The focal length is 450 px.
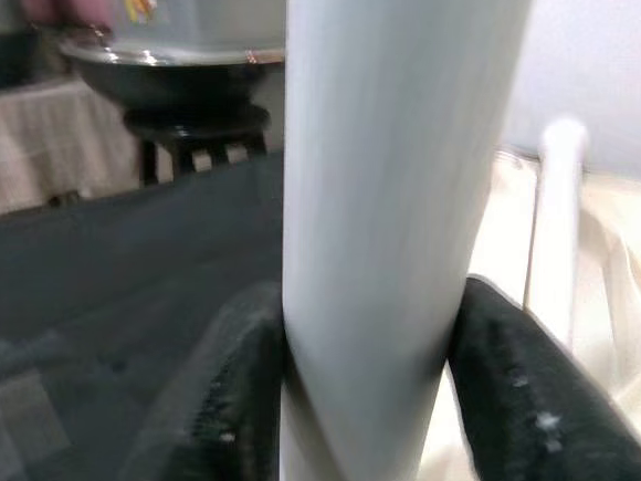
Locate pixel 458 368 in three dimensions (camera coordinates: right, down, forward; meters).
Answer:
(0.025, 0.023, 0.079)

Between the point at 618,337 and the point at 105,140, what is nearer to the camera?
the point at 618,337

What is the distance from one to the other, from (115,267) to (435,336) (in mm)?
302

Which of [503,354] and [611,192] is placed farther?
[611,192]

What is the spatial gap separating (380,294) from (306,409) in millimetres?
31

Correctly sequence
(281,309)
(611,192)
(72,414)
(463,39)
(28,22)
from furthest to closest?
(28,22), (611,192), (72,414), (281,309), (463,39)

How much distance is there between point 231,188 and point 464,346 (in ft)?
1.312

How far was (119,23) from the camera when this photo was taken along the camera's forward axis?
747mm

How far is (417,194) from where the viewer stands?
2.44 inches

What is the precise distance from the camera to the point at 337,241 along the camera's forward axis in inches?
2.60

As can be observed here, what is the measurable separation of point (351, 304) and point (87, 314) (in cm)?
26.1

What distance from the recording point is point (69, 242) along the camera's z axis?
353 mm

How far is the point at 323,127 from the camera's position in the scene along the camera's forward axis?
6.2 cm

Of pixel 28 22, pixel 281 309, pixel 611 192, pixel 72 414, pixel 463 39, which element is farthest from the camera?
pixel 28 22

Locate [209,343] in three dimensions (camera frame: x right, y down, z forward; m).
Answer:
(-0.018, 0.017, 0.072)

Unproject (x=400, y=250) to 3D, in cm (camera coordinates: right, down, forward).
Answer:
(1.2, 0.1, 6.5)

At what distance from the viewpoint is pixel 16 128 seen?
788 mm

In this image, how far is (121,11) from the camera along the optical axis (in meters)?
0.731

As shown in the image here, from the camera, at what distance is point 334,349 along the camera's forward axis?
7.5cm

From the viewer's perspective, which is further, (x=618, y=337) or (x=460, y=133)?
(x=618, y=337)

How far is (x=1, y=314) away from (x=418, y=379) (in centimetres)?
29.3

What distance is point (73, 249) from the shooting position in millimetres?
345
